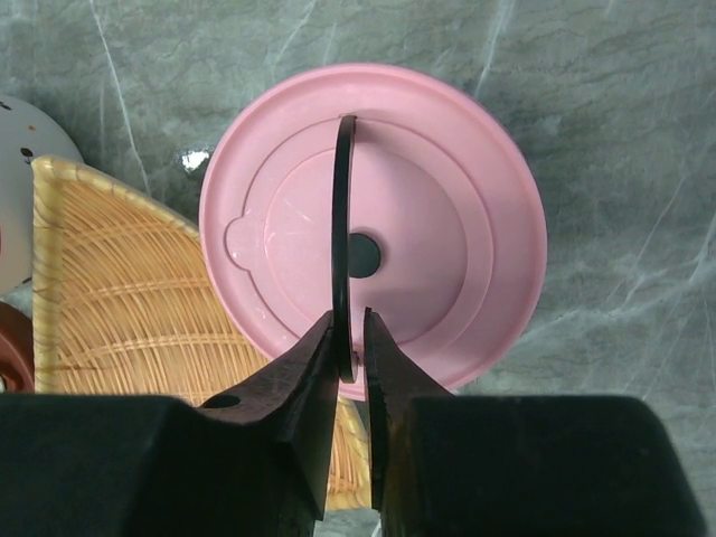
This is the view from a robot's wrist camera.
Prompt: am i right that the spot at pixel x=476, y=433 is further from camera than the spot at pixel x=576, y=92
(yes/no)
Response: no

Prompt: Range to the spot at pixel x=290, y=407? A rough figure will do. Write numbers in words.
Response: seventy-three millimetres

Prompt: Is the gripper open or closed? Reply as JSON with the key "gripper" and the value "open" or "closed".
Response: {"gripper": "closed"}

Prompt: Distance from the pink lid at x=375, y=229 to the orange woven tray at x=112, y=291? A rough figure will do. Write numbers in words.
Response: one hundred eighty-seven millimetres

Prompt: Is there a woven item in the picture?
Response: Yes, there is a tan woven basket or tray on the left.

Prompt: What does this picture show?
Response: A dark gripper reaches in from the bottom over a thin black strip and a round pink object, with a tan woven basket beside it on a grey marbled surface.

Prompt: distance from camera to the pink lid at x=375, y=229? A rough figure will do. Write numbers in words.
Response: one hundred forty-eight millimetres

